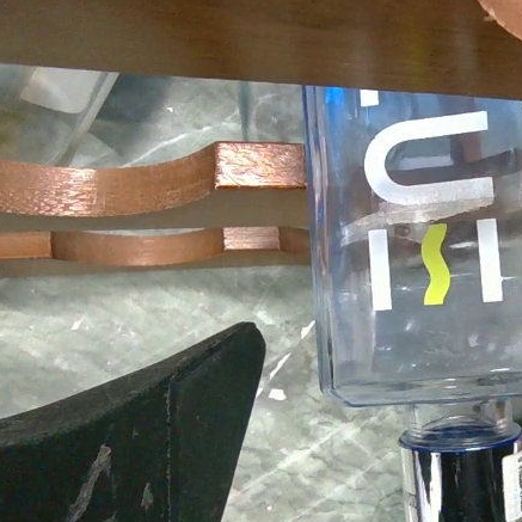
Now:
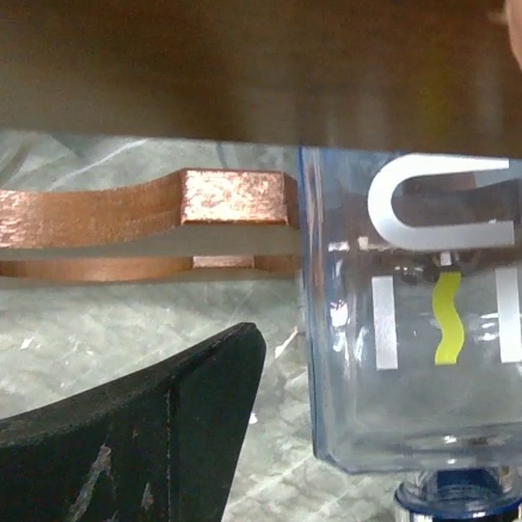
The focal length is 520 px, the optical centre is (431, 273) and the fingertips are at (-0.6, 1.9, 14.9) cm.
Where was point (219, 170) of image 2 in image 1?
[247, 142]
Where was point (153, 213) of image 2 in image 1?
[190, 182]
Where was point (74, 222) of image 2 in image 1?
[122, 194]
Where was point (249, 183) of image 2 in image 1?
[273, 153]
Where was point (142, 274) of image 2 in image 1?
[178, 258]
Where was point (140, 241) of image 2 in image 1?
[179, 209]
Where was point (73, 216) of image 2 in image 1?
[121, 189]
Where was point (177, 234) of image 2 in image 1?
[212, 201]
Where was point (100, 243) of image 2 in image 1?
[145, 211]
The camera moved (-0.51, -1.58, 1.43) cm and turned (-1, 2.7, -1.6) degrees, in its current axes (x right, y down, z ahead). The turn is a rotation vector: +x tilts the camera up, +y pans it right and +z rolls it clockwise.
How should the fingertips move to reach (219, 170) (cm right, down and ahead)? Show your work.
In image 1: (247, 142)
Lens distortion: small
Corrected for the turn = (247, 142) rotated by (1, -2.7, 1.6) degrees = (222, 124)
Disparity in y = 124 - 170 = -46 px
Pixels from centre = 124 - 273 = -149 px
Depth = (focal length * move down - pixels from centre * move ahead) / disparity = (520 * (-1.58) - (-149) * 1.43) / (-46) = (-821.6 - (-213.07)) / (-46) = -608.53 / (-46) = 13.2 cm
Right of the camera = (x - centre x) * depth / focal length = (219 - 431) * 13.2 / 520 = -5.4 cm
Down from the camera = (y - centre y) * depth / focal length = (170 - 273) * 13.2 / 520 = -2.6 cm
Offset = (right, down, depth) - fingertips = (-5.4, -2.6, 13.2) - (-0.6, 1.9, 14.9) = (-4.8, -4.5, -1.7) cm
Would the fingertips close on that exact spot? no
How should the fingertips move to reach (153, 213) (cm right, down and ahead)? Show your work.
In image 1: (190, 182)
Lens distortion: small
Corrected for the turn = (190, 182) rotated by (1, -2.7, 1.6) degrees = (162, 163)
Disparity in y = 163 - 213 = -50 px
Pixels from centre = 163 - 273 = -110 px
Depth = (focal length * move down - pixels from centre * move ahead) / disparity = (520 * (-1.58) - (-110) * 1.43) / (-50) = (-821.6 - (-157.3)) / (-50) = -664.3 / (-50) = 13.3 cm
Right of the camera = (x - centre x) * depth / focal length = (153 - 431) * 13.3 / 520 = -7.1 cm
Down from the camera = (y - centre y) * depth / focal length = (213 - 273) * 13.3 / 520 = -1.5 cm
Offset = (right, down, depth) - fingertips = (-7.1, -1.5, 13.3) - (-0.6, 1.9, 14.9) = (-6.5, -3.4, -1.6) cm
Would the fingertips close on that exact spot? no
